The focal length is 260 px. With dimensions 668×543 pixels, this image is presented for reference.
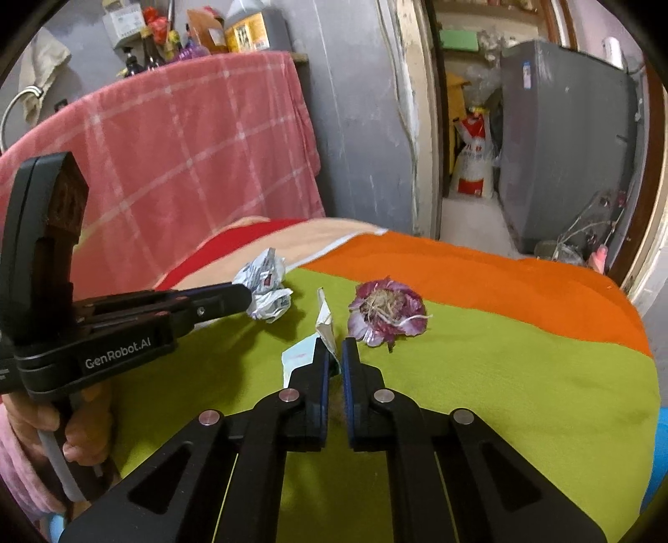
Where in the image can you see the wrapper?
[323,334]

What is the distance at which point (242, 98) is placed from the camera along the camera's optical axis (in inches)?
11.85

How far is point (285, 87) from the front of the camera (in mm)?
367

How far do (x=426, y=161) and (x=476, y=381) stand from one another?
500 millimetres

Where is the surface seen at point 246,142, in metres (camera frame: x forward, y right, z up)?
(0.335, -0.129, 0.207)

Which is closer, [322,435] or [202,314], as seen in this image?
[322,435]

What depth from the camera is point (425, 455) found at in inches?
1.96

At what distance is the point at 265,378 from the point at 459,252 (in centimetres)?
18.5

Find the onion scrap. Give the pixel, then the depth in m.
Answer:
(385, 313), 0.148 m

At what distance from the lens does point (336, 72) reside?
1.341 ft

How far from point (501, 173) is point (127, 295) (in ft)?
4.78

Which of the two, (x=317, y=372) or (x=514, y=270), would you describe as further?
(x=514, y=270)

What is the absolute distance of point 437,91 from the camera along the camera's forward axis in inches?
16.61

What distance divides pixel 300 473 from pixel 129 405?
0.439 feet

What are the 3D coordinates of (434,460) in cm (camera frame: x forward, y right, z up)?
(4.8, 2.5, -4.5)

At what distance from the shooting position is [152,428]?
0.12 metres

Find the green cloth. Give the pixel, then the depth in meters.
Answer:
[501,376], 0.111 meters

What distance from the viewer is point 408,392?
0.402ft

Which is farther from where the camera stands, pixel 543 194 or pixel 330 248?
pixel 543 194

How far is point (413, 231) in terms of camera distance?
61.1 centimetres
